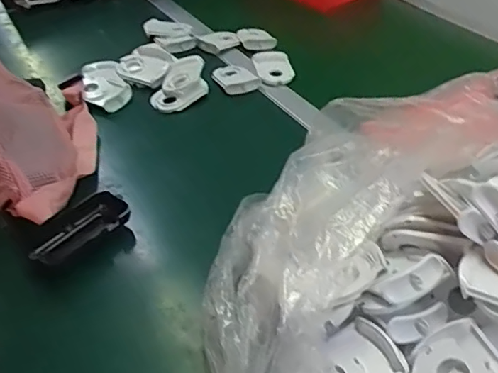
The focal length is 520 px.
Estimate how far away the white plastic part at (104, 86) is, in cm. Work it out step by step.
Edge pixels: (107, 60), (107, 112)
Real span ≈ 7.8 cm
Span in the image = 112 - 60 = 52 px
Depth = focal length · real span / span in the image = 520 · 7.8 / 52 = 78.0 cm
